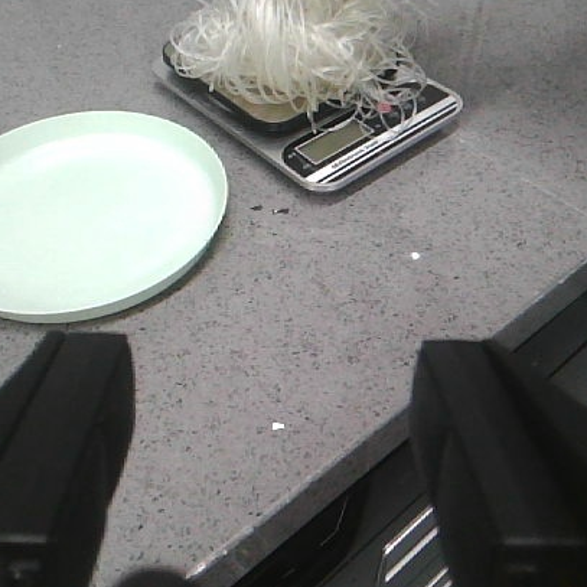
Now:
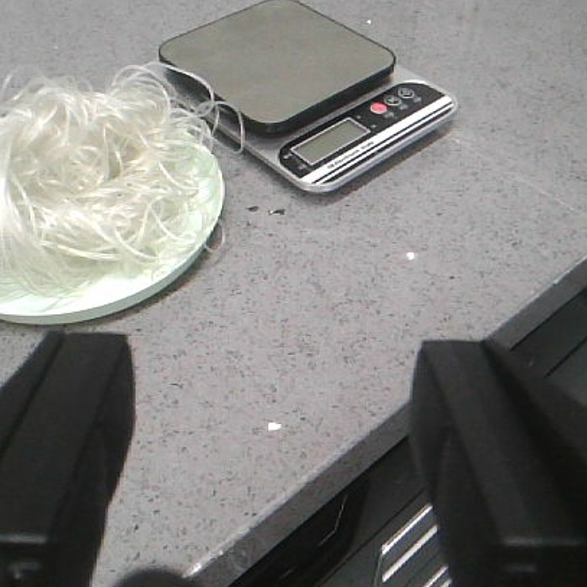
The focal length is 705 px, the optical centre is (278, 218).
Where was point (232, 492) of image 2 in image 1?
[237, 491]
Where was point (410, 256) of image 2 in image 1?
[414, 255]
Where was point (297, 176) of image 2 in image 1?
[302, 176]
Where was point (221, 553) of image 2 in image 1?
[225, 552]
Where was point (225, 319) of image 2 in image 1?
[229, 318]
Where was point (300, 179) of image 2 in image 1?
[304, 179]
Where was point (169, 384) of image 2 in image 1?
[173, 383]
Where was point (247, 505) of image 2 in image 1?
[251, 504]
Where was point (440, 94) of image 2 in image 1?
[445, 94]
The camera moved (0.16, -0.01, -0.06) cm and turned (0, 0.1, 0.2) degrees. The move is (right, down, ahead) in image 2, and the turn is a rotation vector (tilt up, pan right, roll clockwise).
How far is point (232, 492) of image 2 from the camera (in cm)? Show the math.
Match in image 1: (237, 491)
Lens distortion: small
Without the rotation = (237, 491) rotated by (0, -0.1, -0.2) degrees = (237, 491)
Shift in x = 237 - 232 = 5 px, too small to triangulate
Depth: about 31.8 cm
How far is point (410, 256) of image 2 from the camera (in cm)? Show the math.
Match in image 1: (414, 255)
Lens distortion: small
Without the rotation = (414, 255) rotated by (0, -0.1, -0.2) degrees = (413, 255)
Shift in x = 413 - 410 = 3 px, too small to triangulate
Depth: about 42.1 cm
